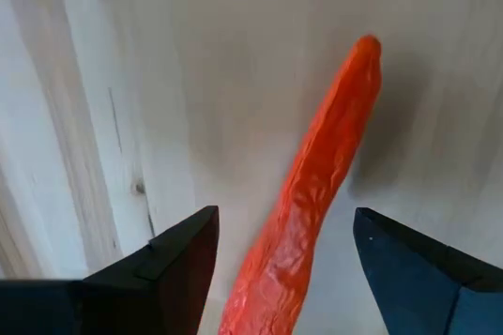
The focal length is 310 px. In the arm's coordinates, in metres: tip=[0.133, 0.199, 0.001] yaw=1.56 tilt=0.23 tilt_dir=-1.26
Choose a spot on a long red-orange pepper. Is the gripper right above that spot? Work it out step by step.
Long red-orange pepper: at (264, 306)
Spot straight below the gripper: (292, 221)
Gap right in the image ≈ -0.008 m
Gap up in the image ≈ -0.028 m
Image right, in the arm's axes = (cos(yaw), sin(yaw)) = (cos(1.56), sin(1.56)) = (0.011, 1.000)
Image up, in the arm's axes = (-sin(yaw), cos(yaw)) = (-1.000, 0.011)
Move = gap right × image right + gap up × image up = -0.008 × (0.011, 1.000) + (-0.028) × (-1.000, 0.011) = (0.028, -0.008) m
Target = tip + move = (0.133, 0.199) + (0.028, -0.008) = (0.161, 0.191) m
Length of the move = √(0.028² + (-0.008)²) = 0.029 m
Lined up (within 0.02 m)? 0.029 ≥ 0.02, so no
